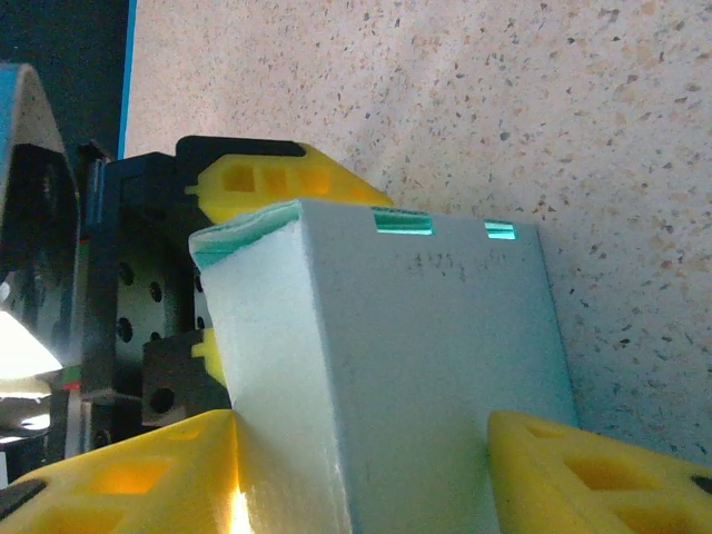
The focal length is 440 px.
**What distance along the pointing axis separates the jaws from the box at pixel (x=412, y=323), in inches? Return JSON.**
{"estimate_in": 0.2}

